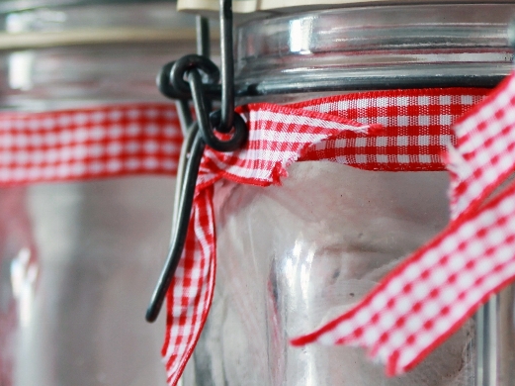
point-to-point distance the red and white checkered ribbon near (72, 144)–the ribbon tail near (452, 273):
14.4 cm
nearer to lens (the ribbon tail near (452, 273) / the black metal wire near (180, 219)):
the ribbon tail
